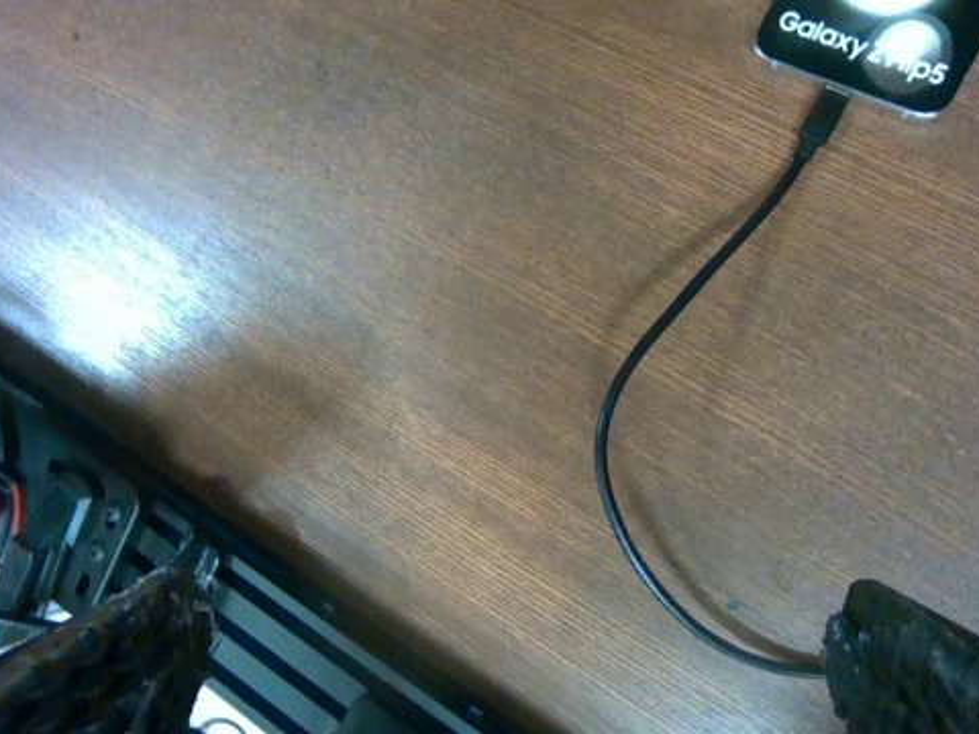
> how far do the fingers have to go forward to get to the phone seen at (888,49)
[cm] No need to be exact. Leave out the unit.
19
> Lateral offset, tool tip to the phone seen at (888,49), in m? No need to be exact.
right: 0.13
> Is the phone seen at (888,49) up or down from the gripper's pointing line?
up
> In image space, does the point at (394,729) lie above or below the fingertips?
below
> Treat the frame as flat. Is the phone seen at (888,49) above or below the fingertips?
above
